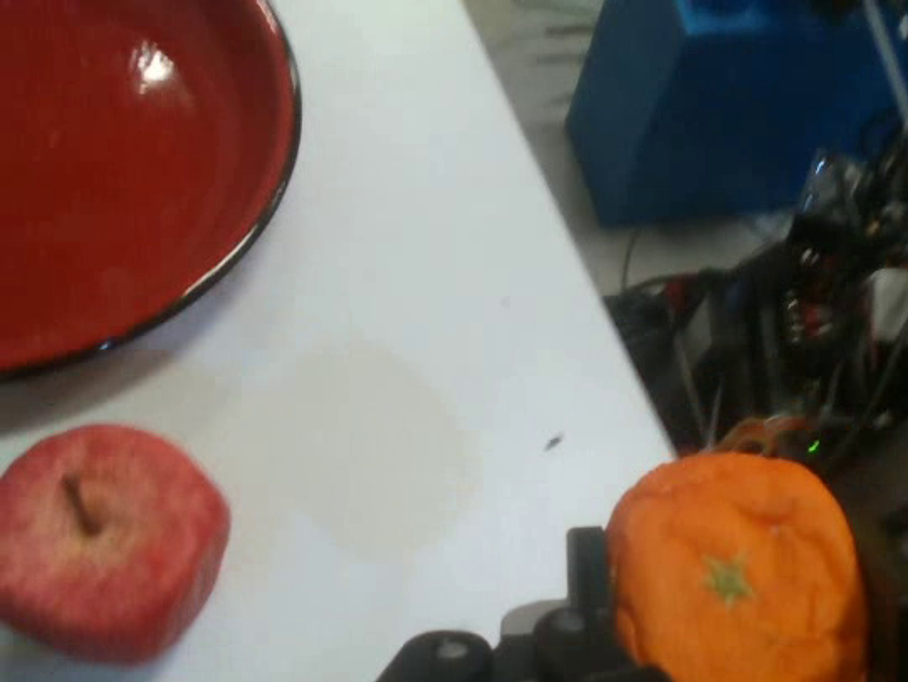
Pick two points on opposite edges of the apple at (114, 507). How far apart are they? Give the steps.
True size ≈ 6.9 cm
Edges: (114, 425), (114, 662)
Size in the image = 662 − 425 = 237 px
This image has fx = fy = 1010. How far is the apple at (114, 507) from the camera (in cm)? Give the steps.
Depth = focal length × true size ÷ size in the image = 1010 × 6.9 ÷ 237 = 29.4 cm
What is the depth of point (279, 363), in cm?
39.1
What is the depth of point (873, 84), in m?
1.01
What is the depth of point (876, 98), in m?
1.03
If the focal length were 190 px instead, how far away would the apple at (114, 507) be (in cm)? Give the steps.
Depth = focal length × true size ÷ size in the image = 190 × 6.9 ÷ 237 = 5.5 cm
